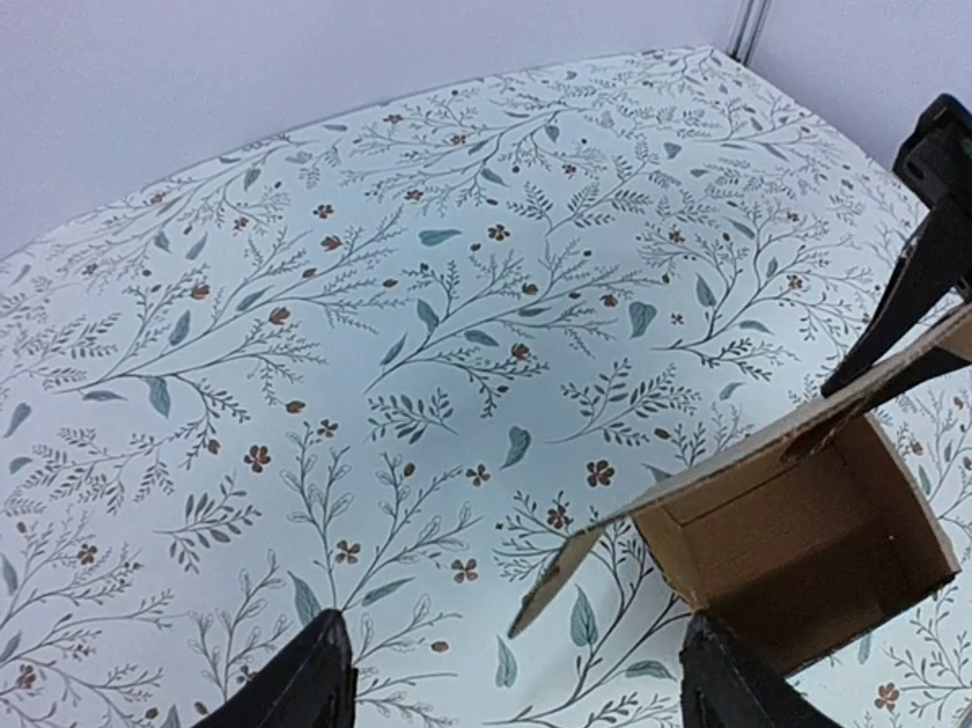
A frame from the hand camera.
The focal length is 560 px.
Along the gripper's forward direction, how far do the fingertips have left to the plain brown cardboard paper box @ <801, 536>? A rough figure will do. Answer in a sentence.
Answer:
The along-axis distance from the fingertips to the plain brown cardboard paper box @ <801, 536> works out to 0.13 metres.
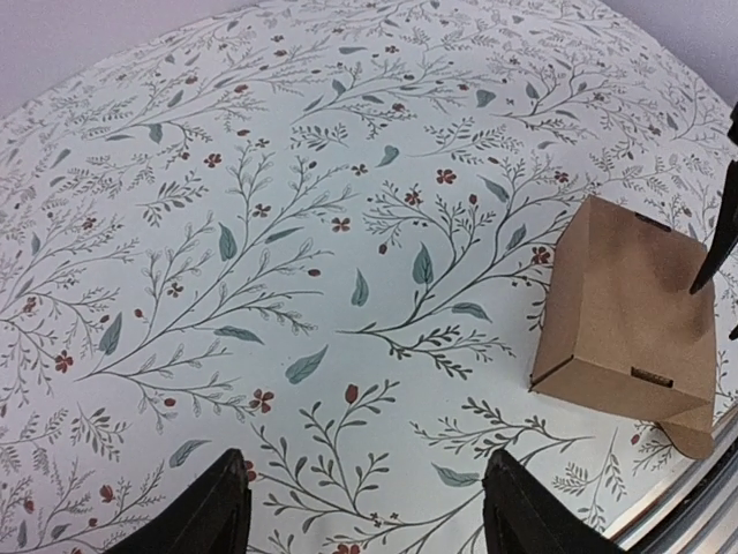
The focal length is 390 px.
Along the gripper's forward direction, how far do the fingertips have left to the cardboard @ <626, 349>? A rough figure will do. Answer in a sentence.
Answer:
The along-axis distance from the fingertips to the cardboard @ <626, 349> works out to 0.08 metres.
